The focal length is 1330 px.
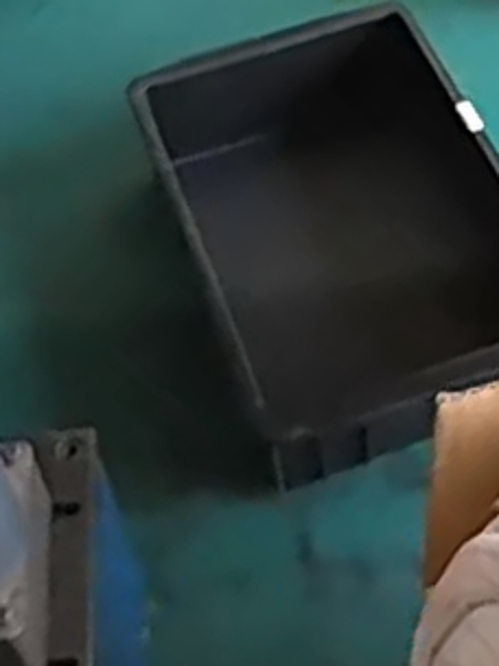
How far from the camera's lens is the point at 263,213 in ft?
2.948

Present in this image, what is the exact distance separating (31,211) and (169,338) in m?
0.145

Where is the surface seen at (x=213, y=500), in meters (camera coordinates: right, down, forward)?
(-0.021, 0.097, 0.801)

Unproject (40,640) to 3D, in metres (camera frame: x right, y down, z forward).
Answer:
(-0.082, 0.120, 0.549)

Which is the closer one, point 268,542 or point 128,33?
point 268,542

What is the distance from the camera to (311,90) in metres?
0.884

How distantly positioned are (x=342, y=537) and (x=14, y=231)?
310mm

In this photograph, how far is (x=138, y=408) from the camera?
0.840 meters

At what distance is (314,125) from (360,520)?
26.8cm

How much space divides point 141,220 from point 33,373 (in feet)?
0.437

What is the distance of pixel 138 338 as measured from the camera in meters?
0.861

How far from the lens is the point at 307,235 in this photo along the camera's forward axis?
89.8cm

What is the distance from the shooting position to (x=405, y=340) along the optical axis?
87.2 centimetres

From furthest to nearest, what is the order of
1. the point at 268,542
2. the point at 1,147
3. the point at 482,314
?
the point at 1,147 → the point at 482,314 → the point at 268,542

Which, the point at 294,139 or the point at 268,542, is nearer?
the point at 268,542

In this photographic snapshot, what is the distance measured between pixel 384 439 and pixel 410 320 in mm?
123

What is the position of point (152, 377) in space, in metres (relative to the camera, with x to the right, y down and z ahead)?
(-0.061, 0.027, 0.848)

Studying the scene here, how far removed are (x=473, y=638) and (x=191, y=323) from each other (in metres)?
0.532

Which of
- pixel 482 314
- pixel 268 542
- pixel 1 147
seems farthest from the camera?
pixel 1 147

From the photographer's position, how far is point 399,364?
0.865 m

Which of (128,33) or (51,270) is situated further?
(128,33)

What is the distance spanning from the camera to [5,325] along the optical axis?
2.831 feet

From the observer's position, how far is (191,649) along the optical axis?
737 mm
